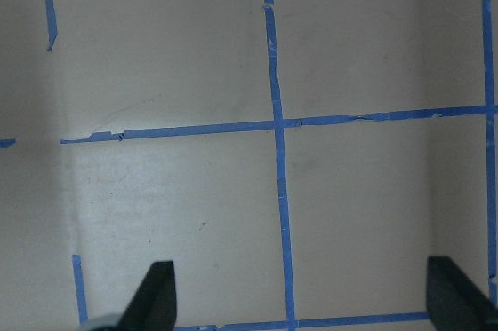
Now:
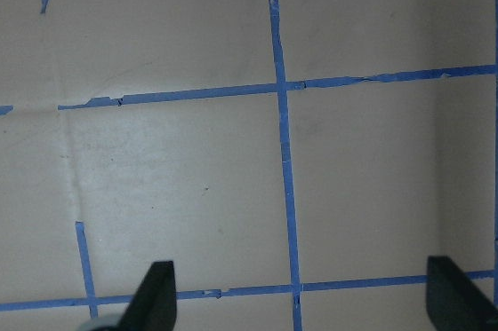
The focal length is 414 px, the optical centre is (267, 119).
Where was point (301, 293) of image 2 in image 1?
[297, 329]
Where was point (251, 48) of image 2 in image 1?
[249, 86]
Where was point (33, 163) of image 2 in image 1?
[33, 196]
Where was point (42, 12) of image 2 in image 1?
[48, 50]
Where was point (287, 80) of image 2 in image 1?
[284, 117]
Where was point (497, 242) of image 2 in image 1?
[491, 280]
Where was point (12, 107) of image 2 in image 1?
[14, 141]
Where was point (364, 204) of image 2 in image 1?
[359, 240]
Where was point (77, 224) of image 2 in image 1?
[74, 257]
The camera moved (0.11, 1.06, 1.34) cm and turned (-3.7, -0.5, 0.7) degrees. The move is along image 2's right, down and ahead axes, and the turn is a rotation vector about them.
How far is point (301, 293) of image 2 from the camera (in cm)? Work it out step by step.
Same point in image 1: (297, 329)
Lens distortion: small
Without the rotation = (297, 329) rotated by (3.7, 0.5, -0.7) degrees = (302, 296)
Parallax in y = 296 - 293 = 3 px, too small to triangulate
Estimated depth: about 48.7 cm
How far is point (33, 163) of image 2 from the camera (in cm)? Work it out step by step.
Same point in image 1: (33, 196)
Lens distortion: small
Without the rotation = (33, 196) rotated by (3.7, 0.5, -0.7) degrees = (41, 171)
Parallax in x = 41 - 33 = 8 px, too small to triangulate
Estimated depth: about 46.9 cm
